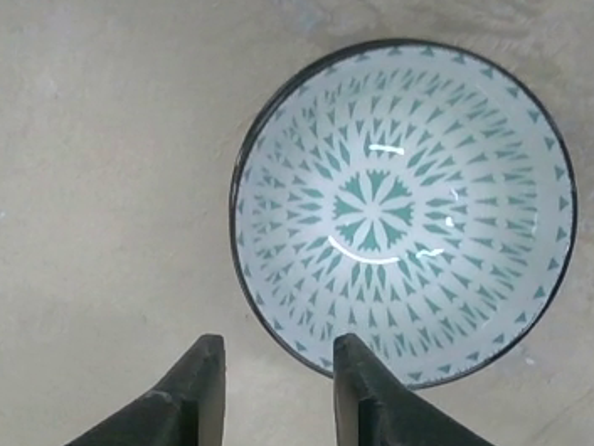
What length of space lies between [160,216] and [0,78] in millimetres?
85

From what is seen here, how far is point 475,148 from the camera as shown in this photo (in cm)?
25.3

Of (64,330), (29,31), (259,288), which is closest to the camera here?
(259,288)

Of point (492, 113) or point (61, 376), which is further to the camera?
point (61, 376)

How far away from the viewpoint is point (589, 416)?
12.59 inches

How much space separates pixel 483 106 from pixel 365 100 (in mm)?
42

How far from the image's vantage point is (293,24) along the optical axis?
27.8cm

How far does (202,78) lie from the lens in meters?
0.279

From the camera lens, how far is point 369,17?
280 mm

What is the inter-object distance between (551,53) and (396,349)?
145mm

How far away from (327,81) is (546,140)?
0.076 metres

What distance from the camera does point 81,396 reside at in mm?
300

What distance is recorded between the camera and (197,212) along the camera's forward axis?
0.947 feet

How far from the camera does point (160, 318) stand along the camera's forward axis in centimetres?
29.6

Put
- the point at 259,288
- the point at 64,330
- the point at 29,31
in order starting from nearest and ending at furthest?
the point at 259,288 < the point at 29,31 < the point at 64,330

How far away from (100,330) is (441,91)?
17.8cm

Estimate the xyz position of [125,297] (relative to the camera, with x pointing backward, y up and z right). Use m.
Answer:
(-0.293, -0.033, -0.077)

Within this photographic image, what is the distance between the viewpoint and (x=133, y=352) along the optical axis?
29.8 cm

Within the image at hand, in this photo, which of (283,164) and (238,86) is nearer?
(283,164)

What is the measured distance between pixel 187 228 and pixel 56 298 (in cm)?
6.7

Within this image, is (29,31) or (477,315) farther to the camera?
(29,31)

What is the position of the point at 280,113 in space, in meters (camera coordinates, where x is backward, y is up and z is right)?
(-0.216, 0.035, -0.006)

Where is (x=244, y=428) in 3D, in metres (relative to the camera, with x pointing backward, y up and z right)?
(-0.308, -0.098, -0.025)
